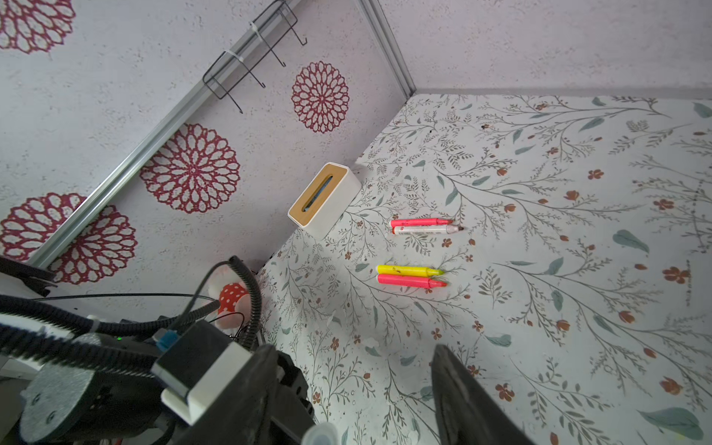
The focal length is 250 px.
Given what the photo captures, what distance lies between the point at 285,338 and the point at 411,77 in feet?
2.471

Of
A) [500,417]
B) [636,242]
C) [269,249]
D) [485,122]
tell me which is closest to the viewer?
[500,417]

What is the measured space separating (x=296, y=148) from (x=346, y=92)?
0.685ft

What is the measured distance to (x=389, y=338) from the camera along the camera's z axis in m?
0.388

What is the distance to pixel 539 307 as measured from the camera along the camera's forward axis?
0.994 ft

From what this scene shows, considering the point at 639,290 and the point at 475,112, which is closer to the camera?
the point at 639,290

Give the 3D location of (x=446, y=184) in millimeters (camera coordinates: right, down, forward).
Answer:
(175, -70, 484)

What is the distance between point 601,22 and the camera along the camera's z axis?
1.212 ft

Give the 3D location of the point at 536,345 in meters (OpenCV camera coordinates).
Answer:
(0.202, 0.128, 0.286)

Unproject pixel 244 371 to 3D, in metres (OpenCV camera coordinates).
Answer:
(-0.034, 0.043, 0.077)

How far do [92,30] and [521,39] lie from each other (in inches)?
31.12

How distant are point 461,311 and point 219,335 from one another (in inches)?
12.15

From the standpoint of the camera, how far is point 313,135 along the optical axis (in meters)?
0.717

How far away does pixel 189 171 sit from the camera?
0.600m

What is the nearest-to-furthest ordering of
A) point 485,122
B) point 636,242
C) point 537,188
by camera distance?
point 636,242 < point 537,188 < point 485,122

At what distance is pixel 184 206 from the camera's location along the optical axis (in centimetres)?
62.4

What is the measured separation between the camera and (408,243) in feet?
1.520

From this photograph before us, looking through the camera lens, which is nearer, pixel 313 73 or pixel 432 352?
pixel 432 352

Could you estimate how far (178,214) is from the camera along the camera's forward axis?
2.047 ft

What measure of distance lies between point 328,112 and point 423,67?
290 millimetres

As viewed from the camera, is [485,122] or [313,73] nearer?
[485,122]

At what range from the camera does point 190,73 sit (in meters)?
0.531

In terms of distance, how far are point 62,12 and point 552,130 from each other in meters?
0.857
